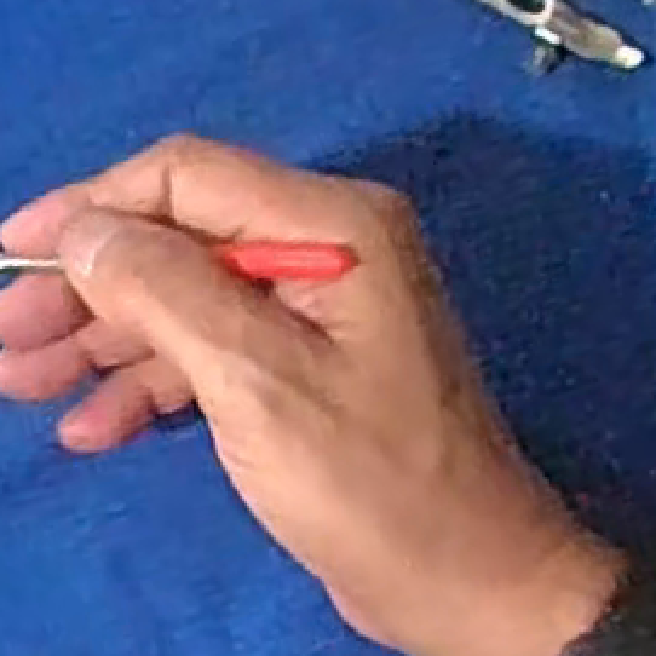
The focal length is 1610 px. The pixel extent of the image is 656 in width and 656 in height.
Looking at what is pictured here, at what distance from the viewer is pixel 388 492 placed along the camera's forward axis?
32.6 cm

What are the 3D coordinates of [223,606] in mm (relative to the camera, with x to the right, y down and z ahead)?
(-25, 68, 389)

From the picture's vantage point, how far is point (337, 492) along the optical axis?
1.069ft

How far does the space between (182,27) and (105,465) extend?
0.446ft

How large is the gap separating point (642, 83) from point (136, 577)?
7.49 inches

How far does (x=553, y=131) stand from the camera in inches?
17.42

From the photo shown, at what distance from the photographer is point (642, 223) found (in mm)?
426

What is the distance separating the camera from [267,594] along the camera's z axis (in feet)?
1.267

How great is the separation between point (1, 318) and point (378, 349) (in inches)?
4.04

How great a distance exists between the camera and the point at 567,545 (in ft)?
1.102

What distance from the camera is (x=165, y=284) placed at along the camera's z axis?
33.3 centimetres

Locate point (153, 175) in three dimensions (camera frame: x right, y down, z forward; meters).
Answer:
(-0.038, -0.033, 0.354)

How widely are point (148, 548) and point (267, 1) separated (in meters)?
0.165

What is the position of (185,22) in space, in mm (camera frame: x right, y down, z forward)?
(-41, -86, 469)

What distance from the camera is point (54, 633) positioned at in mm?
393

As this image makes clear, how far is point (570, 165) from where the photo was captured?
1.435ft
